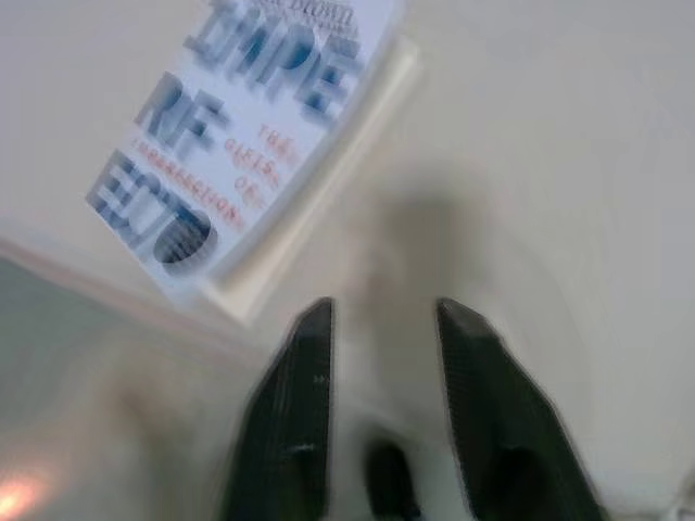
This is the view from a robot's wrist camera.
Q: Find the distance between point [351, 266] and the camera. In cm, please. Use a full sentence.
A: Point [351, 266] appears at a camera distance of 24.3 centimeters.
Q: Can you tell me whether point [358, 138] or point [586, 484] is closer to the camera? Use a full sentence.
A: Checking point [358, 138] against point [586, 484], the one with less depth is point [586, 484].
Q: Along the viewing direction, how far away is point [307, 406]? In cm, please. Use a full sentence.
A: In this image, the depth of point [307, 406] is roughly 7.1 centimeters.
